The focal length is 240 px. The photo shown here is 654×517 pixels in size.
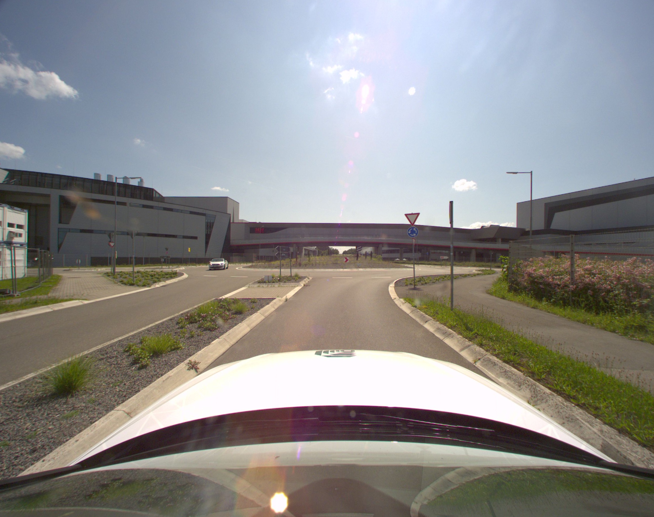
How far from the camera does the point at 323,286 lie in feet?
41.4

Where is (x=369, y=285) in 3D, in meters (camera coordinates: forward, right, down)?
(12.89, 1.99, 1.48)

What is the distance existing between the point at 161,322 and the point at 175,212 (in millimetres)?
62727

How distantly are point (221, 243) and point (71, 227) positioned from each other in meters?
28.2

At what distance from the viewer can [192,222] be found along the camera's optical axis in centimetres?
6053

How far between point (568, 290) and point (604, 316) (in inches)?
75.8

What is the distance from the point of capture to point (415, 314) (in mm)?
6105

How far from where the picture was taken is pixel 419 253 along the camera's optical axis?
2115 inches

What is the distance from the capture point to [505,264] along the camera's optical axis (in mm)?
10143

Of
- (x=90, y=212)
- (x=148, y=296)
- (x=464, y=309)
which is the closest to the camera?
(x=464, y=309)

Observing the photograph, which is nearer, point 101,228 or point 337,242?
point 101,228

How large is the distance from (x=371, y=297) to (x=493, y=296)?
4511mm

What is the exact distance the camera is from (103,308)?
25.2 ft

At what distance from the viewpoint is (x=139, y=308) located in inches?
298

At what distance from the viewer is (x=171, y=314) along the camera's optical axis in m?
6.02

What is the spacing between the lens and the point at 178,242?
58094 millimetres

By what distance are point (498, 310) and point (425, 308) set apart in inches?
90.8

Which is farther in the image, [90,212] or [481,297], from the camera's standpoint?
[90,212]

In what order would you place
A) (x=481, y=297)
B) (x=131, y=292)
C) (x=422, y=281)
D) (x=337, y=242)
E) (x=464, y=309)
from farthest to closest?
(x=337, y=242) > (x=422, y=281) > (x=131, y=292) > (x=481, y=297) > (x=464, y=309)

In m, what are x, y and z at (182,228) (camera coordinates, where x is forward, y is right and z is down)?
(58.68, -35.80, -6.88)

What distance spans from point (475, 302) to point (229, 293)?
9433 millimetres

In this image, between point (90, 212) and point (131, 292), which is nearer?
point (131, 292)

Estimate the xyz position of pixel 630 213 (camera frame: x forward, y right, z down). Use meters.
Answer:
(77.19, 94.38, -13.59)
